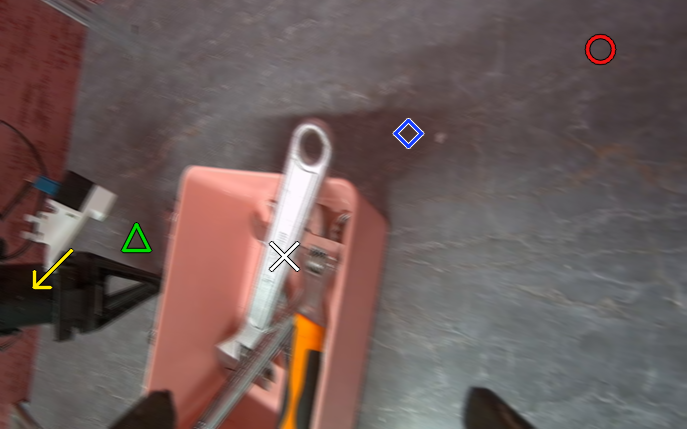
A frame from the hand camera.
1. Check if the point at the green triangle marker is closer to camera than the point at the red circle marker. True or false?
False.
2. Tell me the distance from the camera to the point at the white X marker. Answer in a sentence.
Its depth is about 8.3 inches.
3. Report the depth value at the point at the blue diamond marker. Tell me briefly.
Approximately 10.3 inches.
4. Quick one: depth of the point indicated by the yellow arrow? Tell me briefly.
Depth: 10.1 inches.
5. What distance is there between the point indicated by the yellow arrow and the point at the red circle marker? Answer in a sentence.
My estimate is 18.4 inches.
